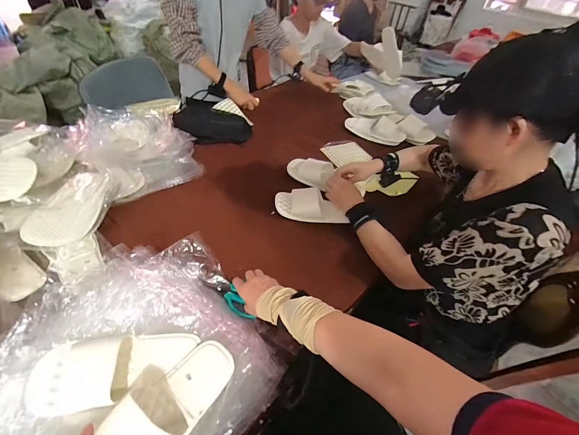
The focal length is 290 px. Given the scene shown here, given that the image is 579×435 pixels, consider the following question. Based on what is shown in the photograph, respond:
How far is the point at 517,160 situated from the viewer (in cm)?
53.6

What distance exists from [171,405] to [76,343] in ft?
0.584

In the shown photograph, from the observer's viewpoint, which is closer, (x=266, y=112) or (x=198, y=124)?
(x=198, y=124)

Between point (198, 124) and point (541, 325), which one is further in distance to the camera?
point (198, 124)

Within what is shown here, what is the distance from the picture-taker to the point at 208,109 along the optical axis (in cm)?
114.0

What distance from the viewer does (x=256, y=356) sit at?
48.6cm

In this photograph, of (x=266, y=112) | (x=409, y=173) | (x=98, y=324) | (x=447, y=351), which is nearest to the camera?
(x=98, y=324)

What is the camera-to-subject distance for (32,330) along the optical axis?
0.453 m

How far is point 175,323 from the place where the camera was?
1.671 ft

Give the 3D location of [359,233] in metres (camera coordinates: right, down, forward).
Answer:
(0.179, 0.042, 0.728)

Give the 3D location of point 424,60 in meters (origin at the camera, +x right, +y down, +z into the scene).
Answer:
(1.084, -1.259, 2.290)

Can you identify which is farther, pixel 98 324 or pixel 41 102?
pixel 41 102

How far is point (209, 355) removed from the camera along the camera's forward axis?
0.471 meters

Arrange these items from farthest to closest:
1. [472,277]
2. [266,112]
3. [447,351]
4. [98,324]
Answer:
[266,112] → [447,351] → [472,277] → [98,324]

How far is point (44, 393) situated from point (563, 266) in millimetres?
2328

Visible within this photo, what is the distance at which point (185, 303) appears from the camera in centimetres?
53.6

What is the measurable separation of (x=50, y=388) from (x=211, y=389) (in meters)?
0.226

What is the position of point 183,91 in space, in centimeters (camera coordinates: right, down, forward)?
(-45.1, -53.3, 121.3)

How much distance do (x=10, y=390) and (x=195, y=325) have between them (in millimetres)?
257

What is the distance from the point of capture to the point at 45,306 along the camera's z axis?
1.545 feet

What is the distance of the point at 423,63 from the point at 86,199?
8.416 feet

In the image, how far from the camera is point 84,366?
0.440m

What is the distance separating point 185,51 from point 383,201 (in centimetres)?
89.4
